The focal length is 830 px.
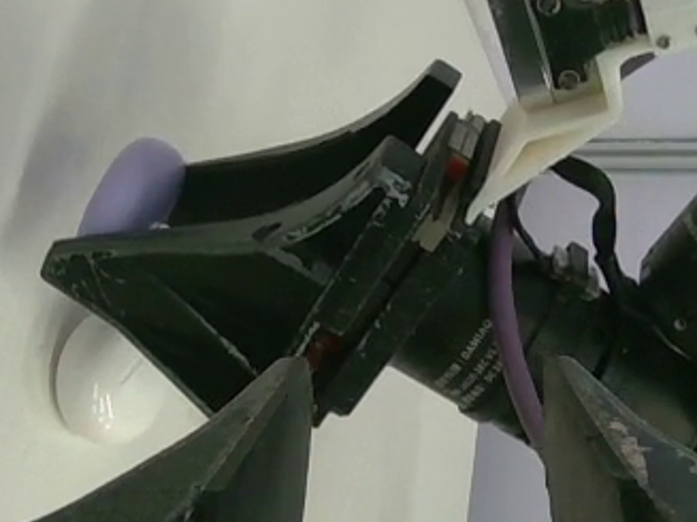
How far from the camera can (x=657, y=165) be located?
0.915m

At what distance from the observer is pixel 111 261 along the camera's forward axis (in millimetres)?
249

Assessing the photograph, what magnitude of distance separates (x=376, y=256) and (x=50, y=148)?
0.462 ft

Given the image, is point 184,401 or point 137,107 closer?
point 137,107

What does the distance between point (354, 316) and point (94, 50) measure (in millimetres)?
159

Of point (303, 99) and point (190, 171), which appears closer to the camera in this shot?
point (190, 171)

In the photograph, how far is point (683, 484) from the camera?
0.284 ft

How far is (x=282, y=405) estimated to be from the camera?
0.121m

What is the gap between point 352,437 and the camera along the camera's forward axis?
1.802 ft

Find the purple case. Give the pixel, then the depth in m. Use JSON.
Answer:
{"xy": [137, 184], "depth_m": 0.275}

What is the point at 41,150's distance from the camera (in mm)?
290

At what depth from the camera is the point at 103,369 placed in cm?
29.9

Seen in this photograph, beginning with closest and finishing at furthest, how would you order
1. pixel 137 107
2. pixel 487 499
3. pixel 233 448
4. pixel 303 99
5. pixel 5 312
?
pixel 233 448
pixel 5 312
pixel 137 107
pixel 303 99
pixel 487 499

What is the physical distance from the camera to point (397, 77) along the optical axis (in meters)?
0.602

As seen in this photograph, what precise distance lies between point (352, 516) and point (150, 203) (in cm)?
34.0

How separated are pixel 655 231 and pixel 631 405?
720 mm

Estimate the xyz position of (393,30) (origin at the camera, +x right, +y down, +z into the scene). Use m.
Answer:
(0.032, -0.163, 0.588)

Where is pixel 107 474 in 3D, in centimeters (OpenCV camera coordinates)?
(-9.1, 8.1, 32.6)
